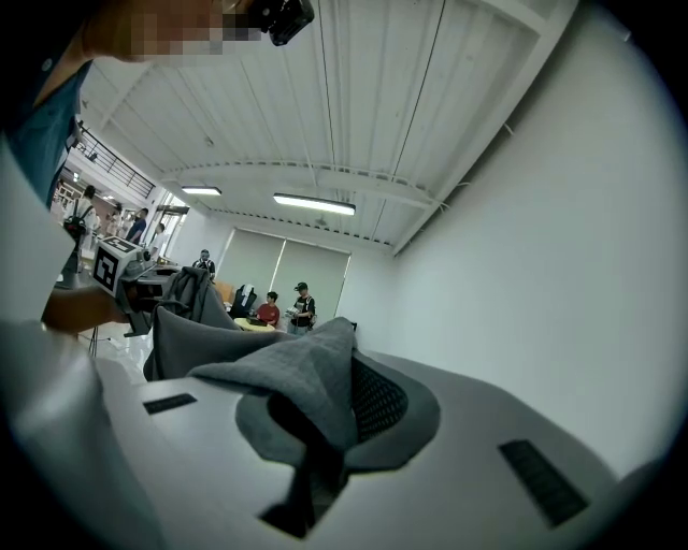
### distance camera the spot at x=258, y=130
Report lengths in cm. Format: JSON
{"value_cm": 130.8}

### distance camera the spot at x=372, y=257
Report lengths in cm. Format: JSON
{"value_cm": 342.0}

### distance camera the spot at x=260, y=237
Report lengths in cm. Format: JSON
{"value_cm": 354.9}

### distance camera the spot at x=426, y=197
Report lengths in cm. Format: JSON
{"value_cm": 160.7}

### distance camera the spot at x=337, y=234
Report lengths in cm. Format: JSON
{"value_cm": 351.4}

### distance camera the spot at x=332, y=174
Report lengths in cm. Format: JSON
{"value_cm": 176.6}

